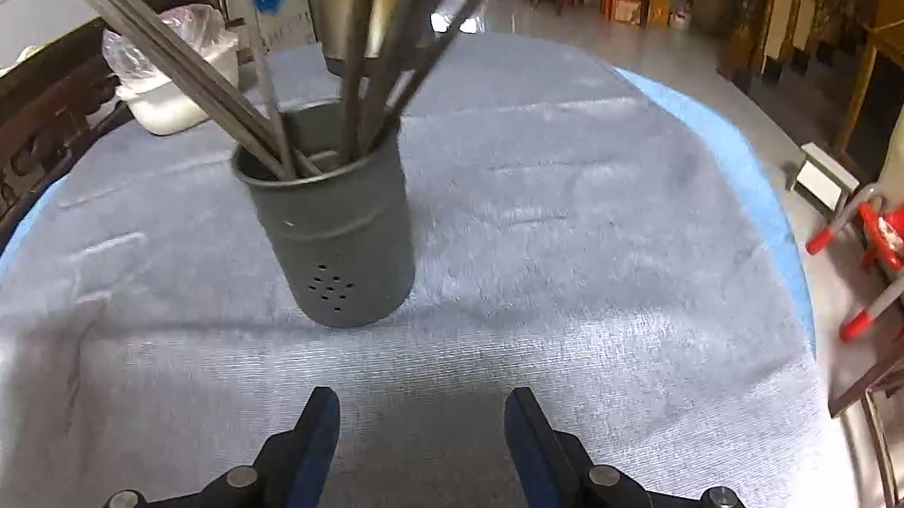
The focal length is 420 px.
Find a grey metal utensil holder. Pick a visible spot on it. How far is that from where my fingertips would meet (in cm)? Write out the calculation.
Where the fingertips would meet: pixel (420, 400), depth ≈ 12.9 cm
Grey metal utensil holder: pixel (337, 228), depth ≈ 17.4 cm
Ahead = object depth - fingertip depth = 17.4 - 12.9 = 4.5 cm
Right of the fingertips ≈ -3.5 cm
Down from the fingertips ≈ -6.1 cm
Total distance = sqrt(ahead^2 + right^2 + down^2) = sqrt(4.5^2 + (-3.5)^2 + (-6.1)^2) = 8.3 cm
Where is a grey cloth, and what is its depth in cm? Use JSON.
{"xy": [594, 265], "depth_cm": 24.1}
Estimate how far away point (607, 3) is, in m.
3.063
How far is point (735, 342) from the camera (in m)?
0.189
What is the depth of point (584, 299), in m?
0.224
